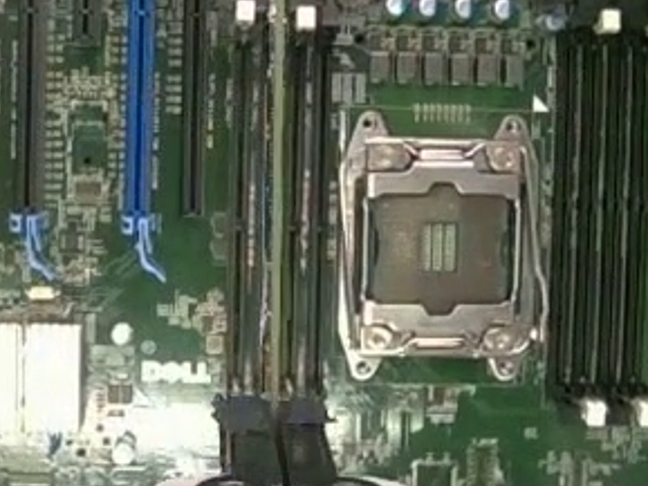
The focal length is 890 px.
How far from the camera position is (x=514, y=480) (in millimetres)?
365

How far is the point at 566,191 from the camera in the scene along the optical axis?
13.82 inches

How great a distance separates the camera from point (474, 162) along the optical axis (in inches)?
13.52

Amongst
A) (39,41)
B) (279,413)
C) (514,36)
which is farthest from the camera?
(514,36)

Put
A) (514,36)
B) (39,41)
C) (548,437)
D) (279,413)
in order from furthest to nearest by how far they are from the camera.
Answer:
(548,437) > (514,36) > (39,41) > (279,413)

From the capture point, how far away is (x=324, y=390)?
0.347 meters

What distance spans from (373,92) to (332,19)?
37 millimetres

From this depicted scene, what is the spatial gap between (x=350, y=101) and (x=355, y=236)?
0.051m

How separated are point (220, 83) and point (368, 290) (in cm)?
9.7

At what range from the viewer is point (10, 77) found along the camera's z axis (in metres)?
0.318

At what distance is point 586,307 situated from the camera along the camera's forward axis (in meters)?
0.357

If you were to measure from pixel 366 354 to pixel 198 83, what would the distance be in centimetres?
12.2

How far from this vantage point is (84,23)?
31.3 centimetres

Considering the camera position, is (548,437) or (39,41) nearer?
(39,41)

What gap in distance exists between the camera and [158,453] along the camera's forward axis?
0.344 metres

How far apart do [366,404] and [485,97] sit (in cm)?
12.7

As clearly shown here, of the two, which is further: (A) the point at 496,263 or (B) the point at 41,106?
(A) the point at 496,263

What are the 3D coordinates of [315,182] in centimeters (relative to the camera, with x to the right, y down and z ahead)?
(-0.4, -2.3, 33.8)

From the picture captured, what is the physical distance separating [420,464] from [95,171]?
170 millimetres

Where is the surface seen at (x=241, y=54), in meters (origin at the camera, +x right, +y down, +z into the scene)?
(-0.031, -0.071, 0.328)

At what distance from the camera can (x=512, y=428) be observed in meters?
0.362

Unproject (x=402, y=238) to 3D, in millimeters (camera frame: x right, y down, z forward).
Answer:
(29, -2, 344)
